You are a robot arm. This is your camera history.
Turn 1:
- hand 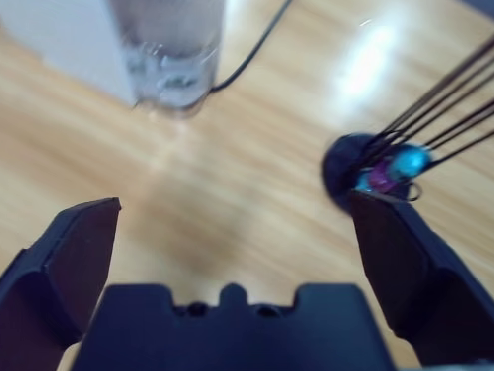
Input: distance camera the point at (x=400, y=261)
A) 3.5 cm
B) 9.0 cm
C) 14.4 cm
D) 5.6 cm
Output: B)
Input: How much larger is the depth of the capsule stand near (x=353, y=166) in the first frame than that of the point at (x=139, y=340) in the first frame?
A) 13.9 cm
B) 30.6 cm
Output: B)
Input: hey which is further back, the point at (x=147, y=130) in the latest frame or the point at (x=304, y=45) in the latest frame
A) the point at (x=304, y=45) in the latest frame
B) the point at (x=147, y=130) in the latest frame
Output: A)
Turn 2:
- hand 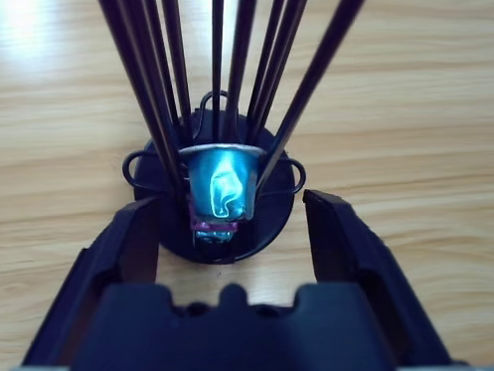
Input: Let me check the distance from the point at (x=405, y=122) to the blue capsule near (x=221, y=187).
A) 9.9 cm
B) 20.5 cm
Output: B)
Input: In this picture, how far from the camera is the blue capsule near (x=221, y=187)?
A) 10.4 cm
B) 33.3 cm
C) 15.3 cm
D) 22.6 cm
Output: A)
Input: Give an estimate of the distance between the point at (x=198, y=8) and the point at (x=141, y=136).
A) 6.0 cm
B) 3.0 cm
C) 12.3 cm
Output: C)
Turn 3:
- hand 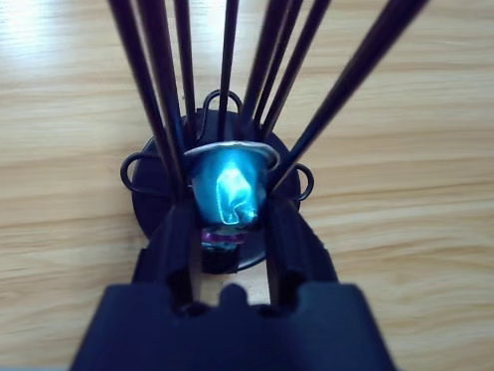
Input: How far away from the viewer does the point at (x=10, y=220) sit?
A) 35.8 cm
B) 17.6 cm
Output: B)
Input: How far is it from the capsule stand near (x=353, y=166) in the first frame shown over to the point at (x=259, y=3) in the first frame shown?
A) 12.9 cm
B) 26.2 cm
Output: B)
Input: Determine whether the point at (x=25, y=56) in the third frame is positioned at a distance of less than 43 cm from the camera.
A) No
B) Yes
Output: B)
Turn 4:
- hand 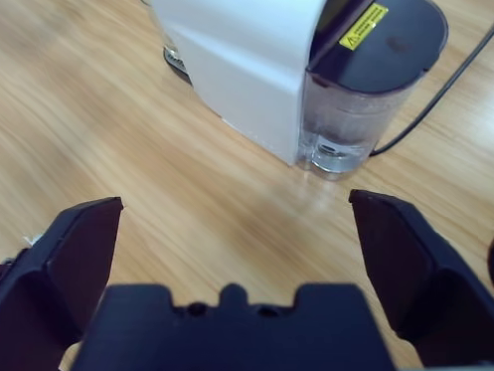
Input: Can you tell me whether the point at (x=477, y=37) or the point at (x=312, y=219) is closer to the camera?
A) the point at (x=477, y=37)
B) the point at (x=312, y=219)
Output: B)
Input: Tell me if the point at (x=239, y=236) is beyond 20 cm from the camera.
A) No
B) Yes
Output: B)
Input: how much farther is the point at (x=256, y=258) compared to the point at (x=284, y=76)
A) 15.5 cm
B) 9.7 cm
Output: B)
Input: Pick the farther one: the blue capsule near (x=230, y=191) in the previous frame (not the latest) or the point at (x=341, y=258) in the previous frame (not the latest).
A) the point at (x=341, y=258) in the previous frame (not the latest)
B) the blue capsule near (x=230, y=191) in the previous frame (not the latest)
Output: A)
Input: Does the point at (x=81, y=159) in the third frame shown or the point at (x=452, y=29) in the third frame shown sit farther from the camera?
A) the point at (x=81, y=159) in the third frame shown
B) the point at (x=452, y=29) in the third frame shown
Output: B)
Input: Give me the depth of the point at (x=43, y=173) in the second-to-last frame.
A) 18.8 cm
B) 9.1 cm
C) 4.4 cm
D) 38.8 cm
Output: A)
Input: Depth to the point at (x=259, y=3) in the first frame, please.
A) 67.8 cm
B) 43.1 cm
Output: B)
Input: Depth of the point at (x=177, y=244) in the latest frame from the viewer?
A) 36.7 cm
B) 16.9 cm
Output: A)
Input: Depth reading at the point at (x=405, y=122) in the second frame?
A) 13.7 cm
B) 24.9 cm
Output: B)
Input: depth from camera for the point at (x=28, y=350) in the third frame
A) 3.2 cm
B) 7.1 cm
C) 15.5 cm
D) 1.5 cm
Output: C)
